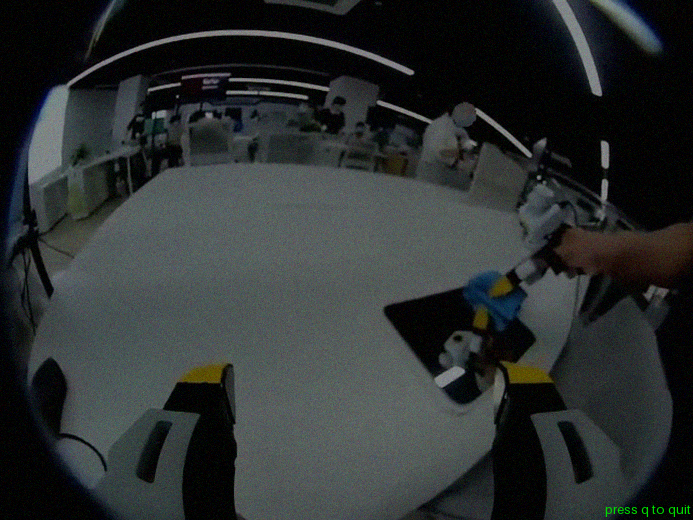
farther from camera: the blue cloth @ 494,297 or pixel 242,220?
Pixel 242,220.

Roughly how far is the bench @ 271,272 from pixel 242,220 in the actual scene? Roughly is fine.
20 centimetres.

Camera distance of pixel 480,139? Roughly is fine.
442 centimetres.

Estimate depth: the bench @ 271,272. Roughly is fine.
31 centimetres.

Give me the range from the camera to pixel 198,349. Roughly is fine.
18 centimetres.

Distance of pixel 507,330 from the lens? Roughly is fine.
30 centimetres.

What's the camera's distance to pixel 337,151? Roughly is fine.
294 centimetres.

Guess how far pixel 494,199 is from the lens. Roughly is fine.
126 centimetres.

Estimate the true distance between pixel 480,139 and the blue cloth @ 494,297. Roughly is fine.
578 centimetres.

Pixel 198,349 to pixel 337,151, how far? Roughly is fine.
322 centimetres.

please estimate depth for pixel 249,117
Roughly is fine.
377 centimetres.

